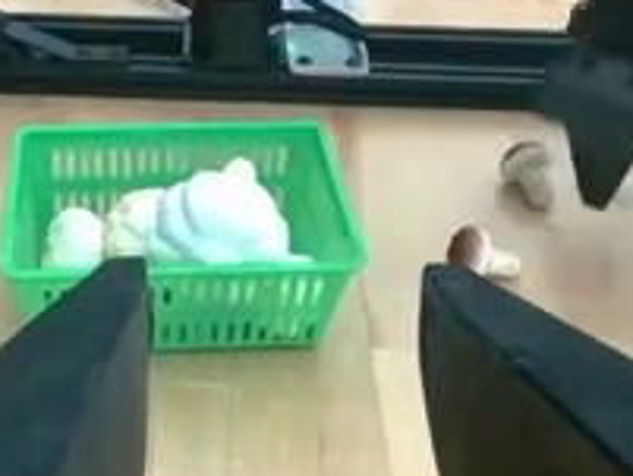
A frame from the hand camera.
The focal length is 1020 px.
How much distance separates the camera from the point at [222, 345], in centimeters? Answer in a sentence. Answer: The distance between the lens and the point at [222, 345] is 45.5 cm.
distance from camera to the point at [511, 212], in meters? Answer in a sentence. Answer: The depth of the point at [511, 212] is 0.565 m.
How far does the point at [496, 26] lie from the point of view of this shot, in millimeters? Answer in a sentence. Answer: Seen from the camera, the point at [496, 26] lies at a depth of 737 mm.
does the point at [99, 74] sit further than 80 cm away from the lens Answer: No.
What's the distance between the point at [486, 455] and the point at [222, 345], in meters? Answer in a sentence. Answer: The distance separating the point at [486, 455] and the point at [222, 345] is roughly 0.368 m.
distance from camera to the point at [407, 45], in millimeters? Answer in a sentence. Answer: The z-distance from the camera to the point at [407, 45] is 676 mm.
